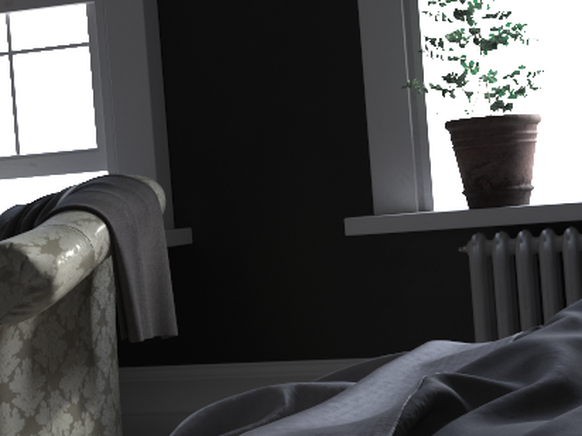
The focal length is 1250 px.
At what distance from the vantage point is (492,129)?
458 cm

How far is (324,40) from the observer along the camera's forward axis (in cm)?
515

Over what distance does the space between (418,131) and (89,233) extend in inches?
61.1

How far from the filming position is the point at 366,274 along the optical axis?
16.8 ft

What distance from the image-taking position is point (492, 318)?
475 cm

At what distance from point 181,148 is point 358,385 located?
354cm

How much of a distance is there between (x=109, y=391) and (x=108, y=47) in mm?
1615

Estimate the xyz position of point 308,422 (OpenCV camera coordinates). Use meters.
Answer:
(0.02, 0.27, 1.67)

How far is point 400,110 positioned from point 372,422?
11.3 ft

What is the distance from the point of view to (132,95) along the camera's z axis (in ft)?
17.4

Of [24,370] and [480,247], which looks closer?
[24,370]

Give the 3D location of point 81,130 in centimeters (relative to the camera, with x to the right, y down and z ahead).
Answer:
(-90, -38, 552)

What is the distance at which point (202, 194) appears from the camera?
5.37 meters

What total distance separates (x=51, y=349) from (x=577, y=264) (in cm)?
185

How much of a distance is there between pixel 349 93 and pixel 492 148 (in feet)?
2.52

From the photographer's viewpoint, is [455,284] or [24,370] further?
[455,284]

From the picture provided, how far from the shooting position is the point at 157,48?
537cm

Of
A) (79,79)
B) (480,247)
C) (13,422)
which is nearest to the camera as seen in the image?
(13,422)

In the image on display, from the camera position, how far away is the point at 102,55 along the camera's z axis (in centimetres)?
538

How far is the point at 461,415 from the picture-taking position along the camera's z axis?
1655mm

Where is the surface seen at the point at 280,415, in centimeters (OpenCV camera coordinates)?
(-2, 31, 196)

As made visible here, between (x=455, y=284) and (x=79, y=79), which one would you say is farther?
(x=79, y=79)

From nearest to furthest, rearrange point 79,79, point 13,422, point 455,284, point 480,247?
point 13,422, point 480,247, point 455,284, point 79,79
